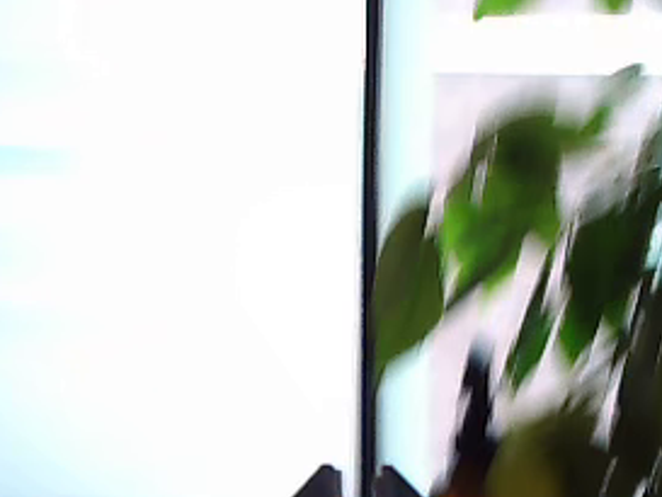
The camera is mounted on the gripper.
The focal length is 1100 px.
Where along the depth axis is pixel (x=187, y=214), counting from the camera?
(A) 16.5 cm
(B) 28.8 cm
(C) 87.7 cm
(D) 50.3 cm
Answer: D
What's the camera's distance to pixel (x=621, y=435)?
(A) 101.2 cm
(B) 446.8 cm
(C) 48.2 cm
(D) 212.7 cm
Answer: C
What distance is pixel (x=595, y=323) from the camera at?
(A) 36.5 cm
(B) 129.0 cm
(C) 84.7 cm
(D) 55.6 cm
Answer: D
Would you say pixel (x=537, y=229) lies more than 40 cm from where the camera is?
(A) No
(B) Yes
Answer: B
Camera distance of pixel (x=583, y=326)?
(A) 79.1 cm
(B) 55.8 cm
(C) 112.2 cm
Answer: B
What is the direct line distance between pixel (x=476, y=294) and pixel (x=621, y=435)?
(A) 22.5 cm
(B) 11.2 cm
Answer: B
Is pixel (x=595, y=277) less than 23 cm out from the lens?
(A) No
(B) Yes
Answer: A
